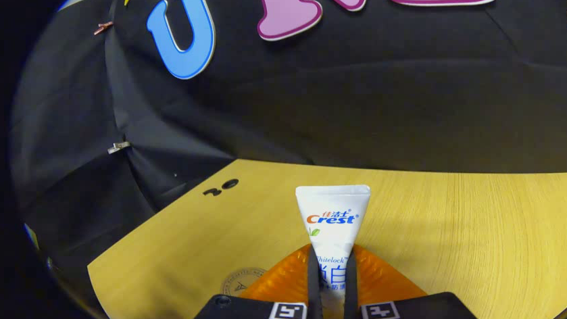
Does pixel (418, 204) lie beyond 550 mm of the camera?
No.

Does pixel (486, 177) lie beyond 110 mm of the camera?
Yes.

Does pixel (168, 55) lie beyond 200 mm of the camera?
Yes.

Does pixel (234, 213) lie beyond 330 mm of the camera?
Yes.

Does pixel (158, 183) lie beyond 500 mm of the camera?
Yes.

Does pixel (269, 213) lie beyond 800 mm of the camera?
No.

